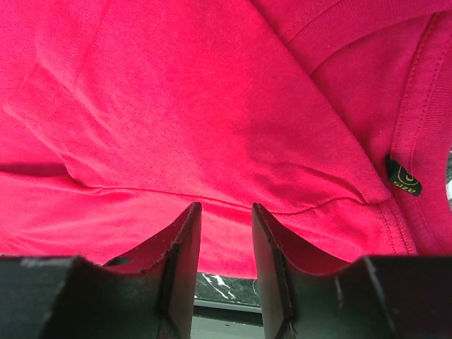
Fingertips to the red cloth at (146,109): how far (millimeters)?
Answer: Around 72 millimetres.
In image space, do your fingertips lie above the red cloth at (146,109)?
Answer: No.
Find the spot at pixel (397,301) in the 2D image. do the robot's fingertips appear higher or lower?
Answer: Higher.
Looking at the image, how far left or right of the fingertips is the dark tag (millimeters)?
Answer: Right by 86 millimetres.
